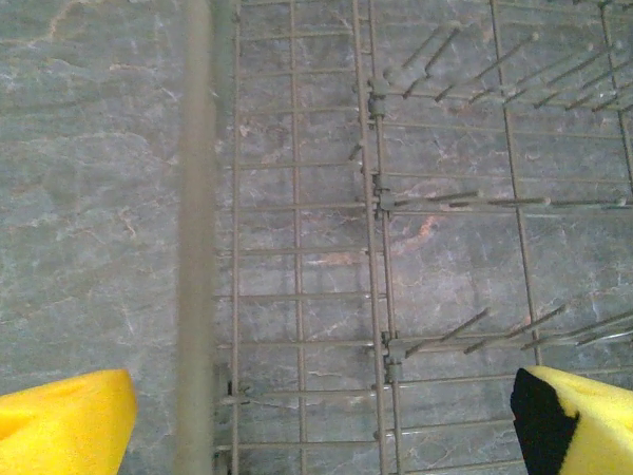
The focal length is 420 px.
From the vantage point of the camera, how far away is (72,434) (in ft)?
0.241

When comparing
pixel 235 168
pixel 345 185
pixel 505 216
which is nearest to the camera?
pixel 235 168

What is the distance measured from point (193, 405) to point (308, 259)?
12.7 cm

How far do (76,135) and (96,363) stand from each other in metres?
0.161

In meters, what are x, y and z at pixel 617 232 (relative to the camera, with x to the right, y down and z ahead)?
(0.268, -0.004, 0.366)

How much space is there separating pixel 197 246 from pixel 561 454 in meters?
0.259

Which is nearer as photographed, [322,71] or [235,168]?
[235,168]

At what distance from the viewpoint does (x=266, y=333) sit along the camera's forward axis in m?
0.294

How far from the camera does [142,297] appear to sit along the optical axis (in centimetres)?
28.4

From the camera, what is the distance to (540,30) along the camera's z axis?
39.6 centimetres

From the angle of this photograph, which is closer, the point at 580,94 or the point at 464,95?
the point at 464,95

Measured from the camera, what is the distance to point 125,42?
318mm

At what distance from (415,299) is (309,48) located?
0.734 ft

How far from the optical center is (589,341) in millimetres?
336

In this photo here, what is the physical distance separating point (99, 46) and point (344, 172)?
0.211 metres

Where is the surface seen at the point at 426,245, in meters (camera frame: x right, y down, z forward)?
(0.088, 0.006, 0.330)

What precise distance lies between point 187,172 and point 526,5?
360mm

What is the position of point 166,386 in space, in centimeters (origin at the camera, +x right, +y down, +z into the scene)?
(-10.0, 9.9, 27.5)

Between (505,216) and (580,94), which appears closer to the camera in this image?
(505,216)

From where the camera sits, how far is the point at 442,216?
1.107ft

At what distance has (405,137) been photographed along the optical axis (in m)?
0.346

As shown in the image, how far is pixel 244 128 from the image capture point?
322 millimetres

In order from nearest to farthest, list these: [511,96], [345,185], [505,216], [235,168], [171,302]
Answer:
[171,302], [235,168], [345,185], [505,216], [511,96]
